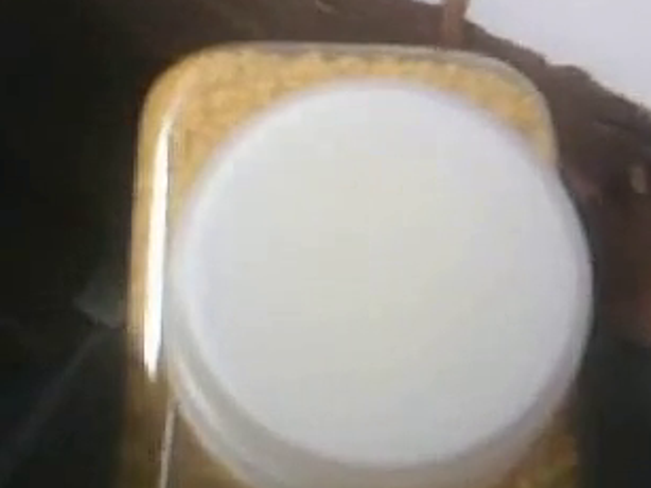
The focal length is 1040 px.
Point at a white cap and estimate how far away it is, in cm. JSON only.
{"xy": [376, 304], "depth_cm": 10.6}
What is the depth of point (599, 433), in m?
0.114
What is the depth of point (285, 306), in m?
0.106
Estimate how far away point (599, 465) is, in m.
0.114
